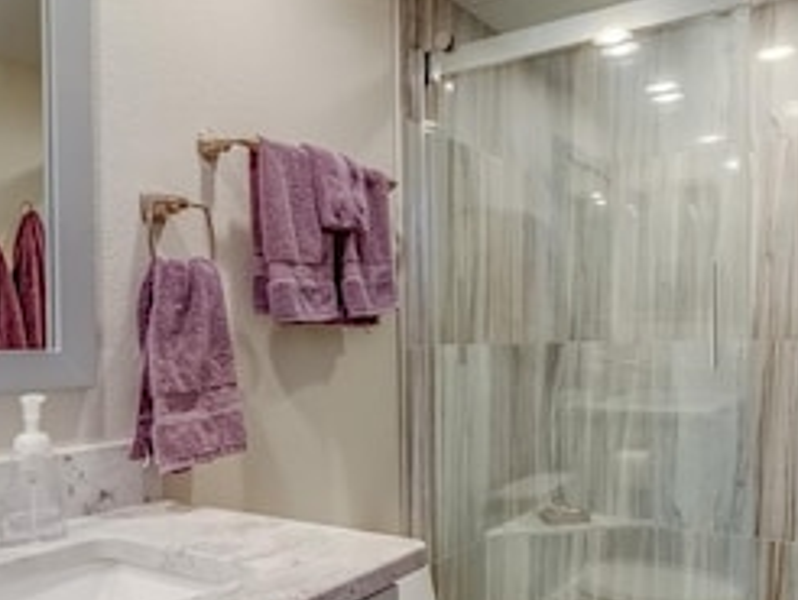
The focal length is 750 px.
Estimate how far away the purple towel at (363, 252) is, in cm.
171.9
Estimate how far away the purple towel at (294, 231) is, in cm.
153.4
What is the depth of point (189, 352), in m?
1.282
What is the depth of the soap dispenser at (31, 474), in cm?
108.0
